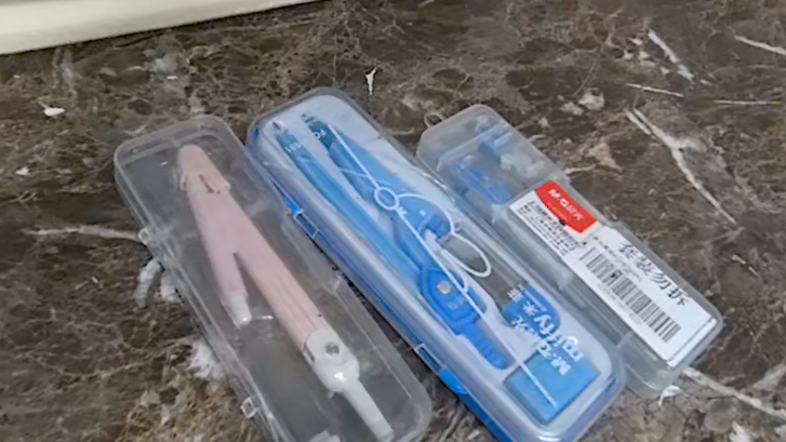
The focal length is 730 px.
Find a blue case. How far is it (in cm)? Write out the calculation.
Position in the image: (516, 352)
Edges: (284, 107), (588, 426)
Span in the image = sqrt((588 - 284)^2 + (426 - 107)^2) = 441 px
True span: about 15.5 cm
Distance from the camera = focal length * true span / span in the image = 730 * 15.5 / 441 = 25.7 cm
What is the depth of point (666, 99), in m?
0.365
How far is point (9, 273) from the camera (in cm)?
23.8
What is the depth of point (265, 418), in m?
0.210
